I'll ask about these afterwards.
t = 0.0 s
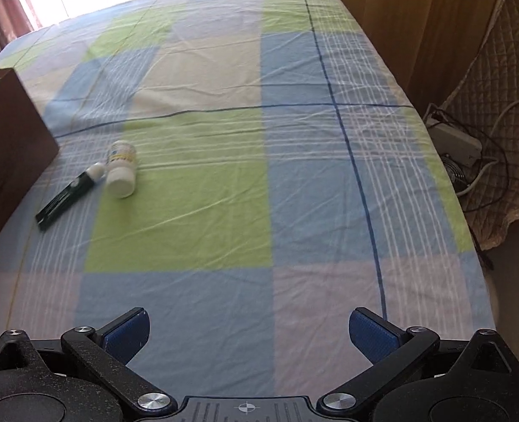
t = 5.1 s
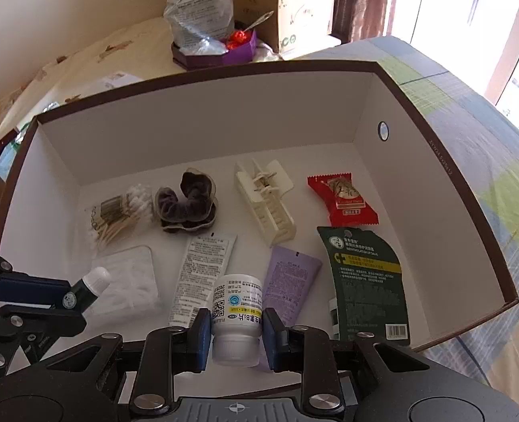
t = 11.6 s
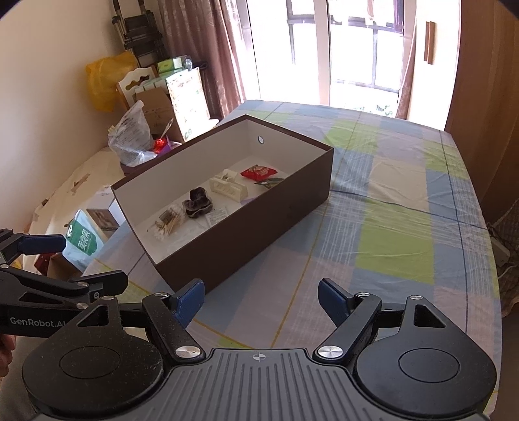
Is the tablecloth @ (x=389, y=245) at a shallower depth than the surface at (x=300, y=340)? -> nope
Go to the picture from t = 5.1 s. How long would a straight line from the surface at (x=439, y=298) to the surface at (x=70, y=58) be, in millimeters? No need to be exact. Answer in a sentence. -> It comes to 1674mm.
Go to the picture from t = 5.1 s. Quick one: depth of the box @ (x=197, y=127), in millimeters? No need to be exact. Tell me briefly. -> Roughly 292mm from the viewpoint.
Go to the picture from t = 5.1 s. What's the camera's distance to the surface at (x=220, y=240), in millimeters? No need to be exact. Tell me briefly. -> About 275mm.
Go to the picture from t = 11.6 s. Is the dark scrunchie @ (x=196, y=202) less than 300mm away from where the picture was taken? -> nope
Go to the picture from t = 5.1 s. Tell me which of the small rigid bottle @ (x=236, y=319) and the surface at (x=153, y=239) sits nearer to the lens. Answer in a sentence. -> The nearer one is the small rigid bottle @ (x=236, y=319).
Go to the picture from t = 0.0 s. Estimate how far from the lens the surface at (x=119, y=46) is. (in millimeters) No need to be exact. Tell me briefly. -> Close to 426mm.
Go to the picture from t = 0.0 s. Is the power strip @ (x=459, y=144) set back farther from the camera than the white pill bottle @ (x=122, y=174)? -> yep
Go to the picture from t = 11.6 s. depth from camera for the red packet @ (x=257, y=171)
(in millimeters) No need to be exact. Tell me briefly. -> Maybe 519mm.
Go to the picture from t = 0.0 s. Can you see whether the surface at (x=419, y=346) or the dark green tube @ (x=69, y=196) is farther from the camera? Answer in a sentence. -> It would be the dark green tube @ (x=69, y=196).
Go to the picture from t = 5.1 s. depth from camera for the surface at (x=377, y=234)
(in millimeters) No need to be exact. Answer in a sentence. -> It's 285mm away.
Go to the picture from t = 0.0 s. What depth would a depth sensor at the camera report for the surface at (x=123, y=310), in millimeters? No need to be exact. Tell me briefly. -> Roughly 205mm from the viewpoint.
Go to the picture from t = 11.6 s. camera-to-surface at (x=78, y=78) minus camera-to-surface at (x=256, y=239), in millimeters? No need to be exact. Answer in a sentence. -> The surface at (x=78, y=78) is farther by 708mm.
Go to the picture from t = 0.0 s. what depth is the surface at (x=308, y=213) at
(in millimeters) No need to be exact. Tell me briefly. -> Close to 243mm.
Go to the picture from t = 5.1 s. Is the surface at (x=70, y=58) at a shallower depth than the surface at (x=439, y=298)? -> nope
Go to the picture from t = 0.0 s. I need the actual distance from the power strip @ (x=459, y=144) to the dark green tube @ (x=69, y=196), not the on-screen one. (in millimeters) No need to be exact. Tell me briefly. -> Around 786mm, point to point.
